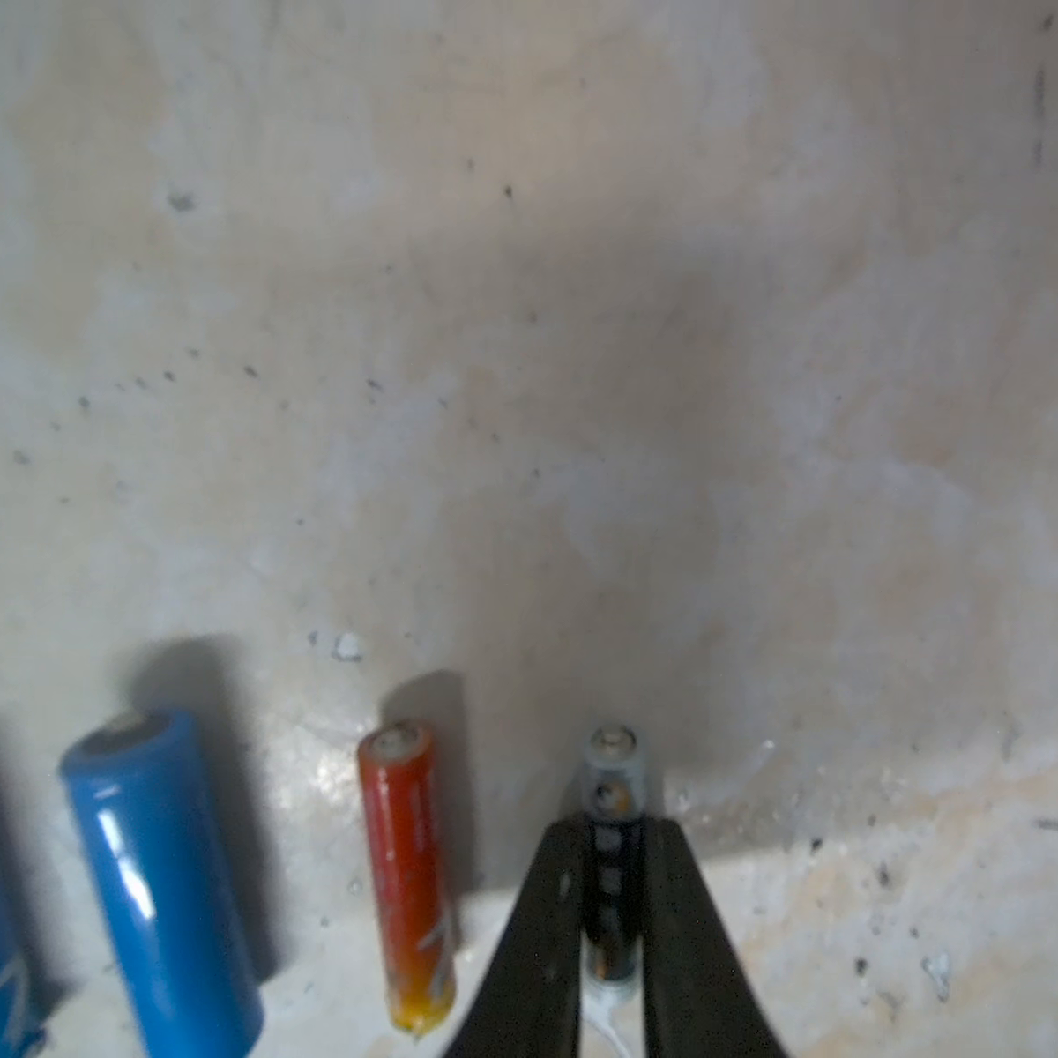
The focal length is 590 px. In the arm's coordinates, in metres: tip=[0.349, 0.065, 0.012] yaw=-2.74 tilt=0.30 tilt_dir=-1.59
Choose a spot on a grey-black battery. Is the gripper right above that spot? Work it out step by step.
Grey-black battery: at (611, 778)
Going straight down, the gripper lands at: (588, 859)
Gap right in the image ≈ 0.003 m
Gap up in the image ≈ 0.017 m
Image right, in the arm's axes = (cos(yaw), sin(yaw)) = (cos(-2.74), sin(-2.74)) = (-0.920, -0.391)
Image up, in the arm's axes = (-sin(yaw), cos(yaw)) = (0.391, -0.920)
Move = gap right × image right + gap up × image up = 0.003 × (-0.920, -0.391) + 0.017 × (0.391, -0.920) = (0.004, -0.017) m
New position = tip + move = (0.349, 0.065) + (0.004, -0.017) = (0.353, 0.048) m
Distance to move = √(0.004² + (-0.017)²) = 0.017 m
Lined up (within 0.02 m)? 0.017 < 0.02, so yes
